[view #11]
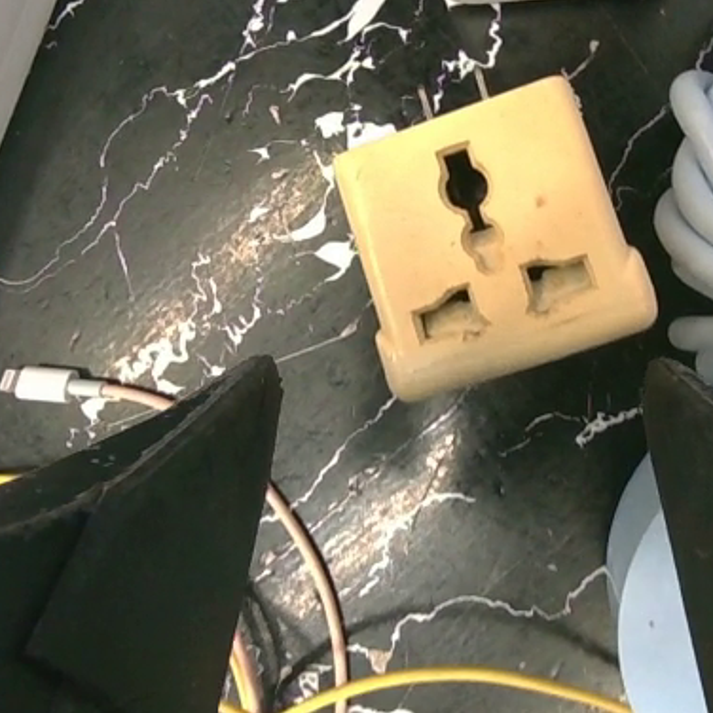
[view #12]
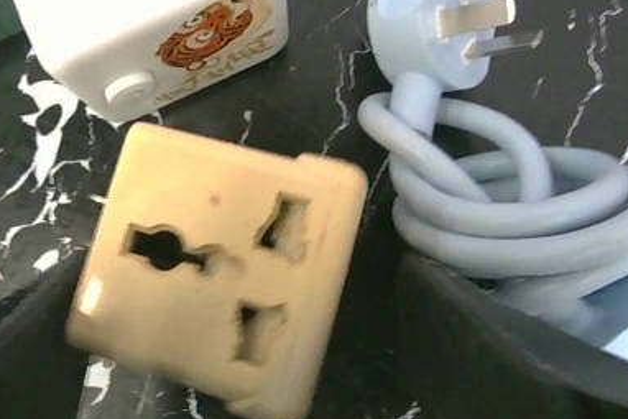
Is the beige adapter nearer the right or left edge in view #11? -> right
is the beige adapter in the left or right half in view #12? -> left
